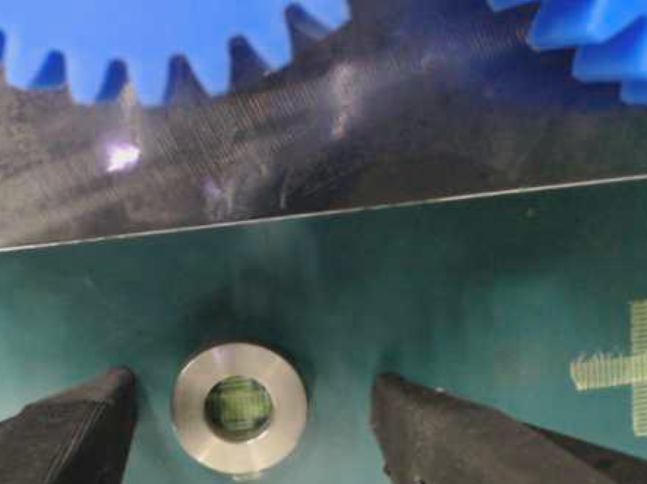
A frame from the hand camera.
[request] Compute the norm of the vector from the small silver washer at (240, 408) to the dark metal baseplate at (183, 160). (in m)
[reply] 0.051 m
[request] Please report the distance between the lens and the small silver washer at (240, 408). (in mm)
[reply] 168 mm
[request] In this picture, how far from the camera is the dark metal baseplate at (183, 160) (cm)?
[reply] 13.4 cm
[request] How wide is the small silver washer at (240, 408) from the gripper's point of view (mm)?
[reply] 23 mm
